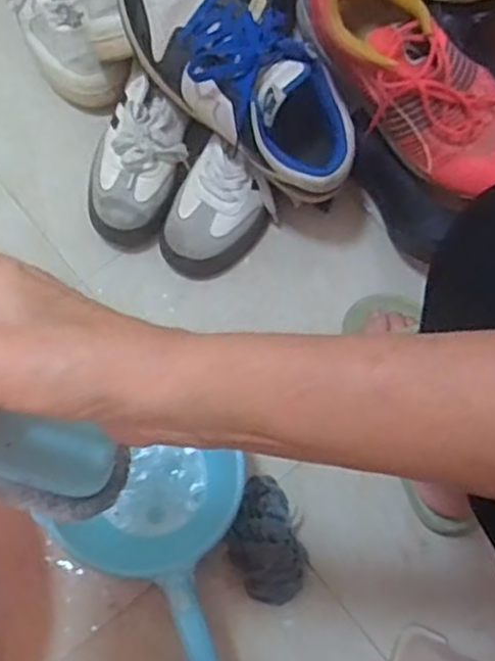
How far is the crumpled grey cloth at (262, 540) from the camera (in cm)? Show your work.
Endpoints: (248, 478), (291, 600)
Physical size: about 13.0 cm
Apparent size = sqrt((291 - 248)^2 + (600 - 478)^2) = 129 px
Focal length: about 740 px
Depth = focal length * physical size / apparent size = 740 * 13.0 / 129 = 74.6 cm
